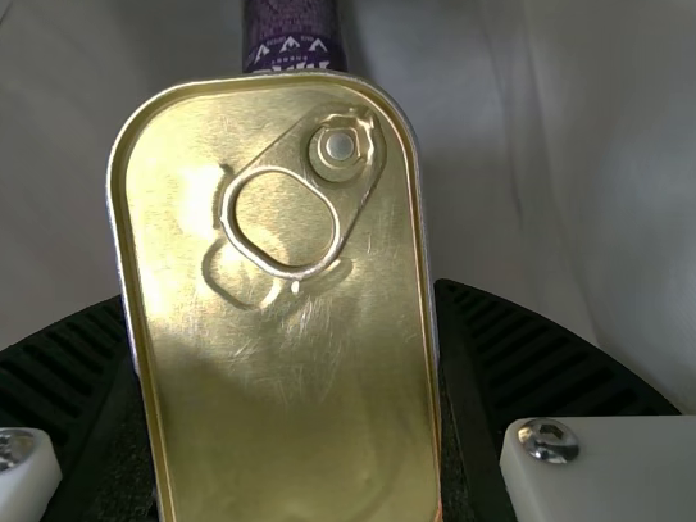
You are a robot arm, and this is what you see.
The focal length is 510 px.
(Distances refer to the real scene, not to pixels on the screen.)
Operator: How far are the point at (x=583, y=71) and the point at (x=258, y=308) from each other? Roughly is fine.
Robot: 28 centimeters
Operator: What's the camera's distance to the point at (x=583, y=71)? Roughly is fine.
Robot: 29 centimeters
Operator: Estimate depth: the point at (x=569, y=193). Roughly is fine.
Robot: 26 centimeters
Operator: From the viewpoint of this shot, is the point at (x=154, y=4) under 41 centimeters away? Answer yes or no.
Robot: Yes
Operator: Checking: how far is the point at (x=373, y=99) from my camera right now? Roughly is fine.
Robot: 9 centimeters
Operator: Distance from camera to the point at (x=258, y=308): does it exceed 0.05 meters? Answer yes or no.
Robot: Yes
